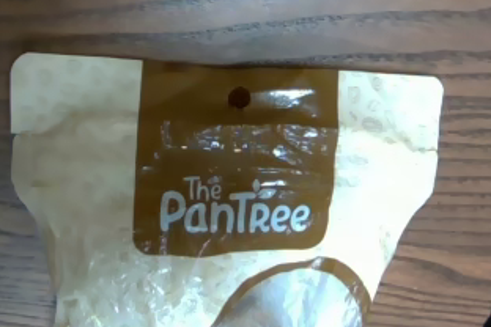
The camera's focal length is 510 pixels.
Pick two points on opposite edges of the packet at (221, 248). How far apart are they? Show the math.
Physical span ≈ 13.4 cm
Edge pixels: (45, 239), (389, 258)
Span in pixels = √((389 − 45)² + (258 − 239)²) = 345 px
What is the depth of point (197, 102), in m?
0.17
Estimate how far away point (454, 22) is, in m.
0.19
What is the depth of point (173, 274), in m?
0.18
